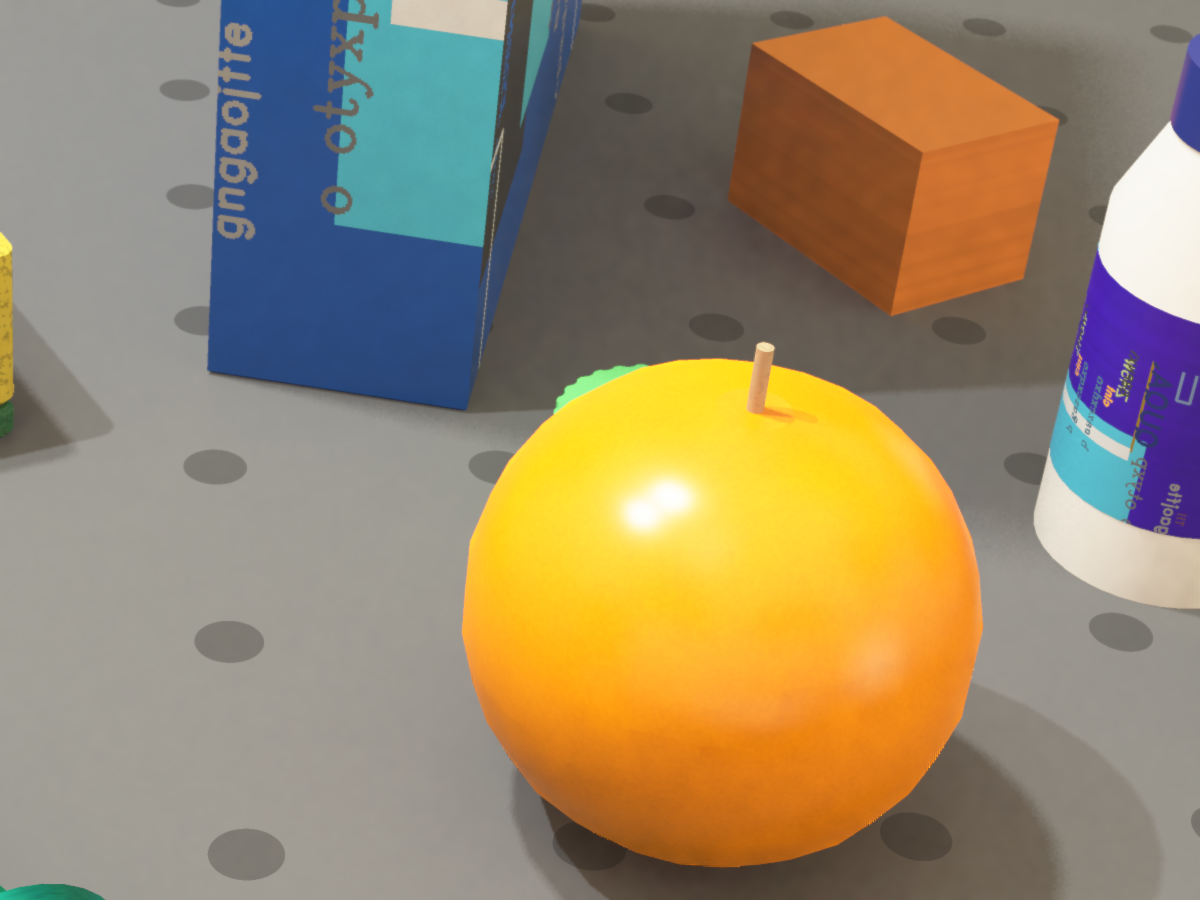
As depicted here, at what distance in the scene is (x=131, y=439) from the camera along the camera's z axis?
0.477 metres

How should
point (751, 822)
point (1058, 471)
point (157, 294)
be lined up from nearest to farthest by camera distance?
1. point (751, 822)
2. point (1058, 471)
3. point (157, 294)

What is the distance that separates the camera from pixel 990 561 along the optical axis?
1.558ft

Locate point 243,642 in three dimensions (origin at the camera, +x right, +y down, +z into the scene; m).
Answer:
(-0.058, 0.031, 0.431)

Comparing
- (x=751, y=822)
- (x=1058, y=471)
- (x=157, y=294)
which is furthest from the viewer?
(x=157, y=294)

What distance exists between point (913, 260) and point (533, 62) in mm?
88

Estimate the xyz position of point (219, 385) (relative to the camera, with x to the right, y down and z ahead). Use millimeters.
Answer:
(-71, -12, 495)

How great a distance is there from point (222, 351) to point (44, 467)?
0.045 meters

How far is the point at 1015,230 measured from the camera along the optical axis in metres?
0.557

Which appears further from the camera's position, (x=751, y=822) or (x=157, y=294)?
(x=157, y=294)

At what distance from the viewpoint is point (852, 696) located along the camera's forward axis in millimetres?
359

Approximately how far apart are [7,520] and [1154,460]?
0.644ft

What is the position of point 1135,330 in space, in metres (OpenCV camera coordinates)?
(0.090, -0.020, 0.447)

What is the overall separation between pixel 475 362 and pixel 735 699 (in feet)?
0.519

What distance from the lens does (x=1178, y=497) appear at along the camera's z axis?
1.498 ft

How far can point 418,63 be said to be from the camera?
0.460m

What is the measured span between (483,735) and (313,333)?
0.105 metres

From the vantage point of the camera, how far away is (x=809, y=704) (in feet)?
1.173

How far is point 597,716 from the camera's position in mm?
361

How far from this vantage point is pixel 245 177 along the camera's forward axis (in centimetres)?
47.5

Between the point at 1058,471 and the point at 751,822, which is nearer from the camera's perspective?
the point at 751,822

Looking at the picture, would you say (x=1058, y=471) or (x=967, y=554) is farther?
(x=1058, y=471)

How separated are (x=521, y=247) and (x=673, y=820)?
8.29 inches
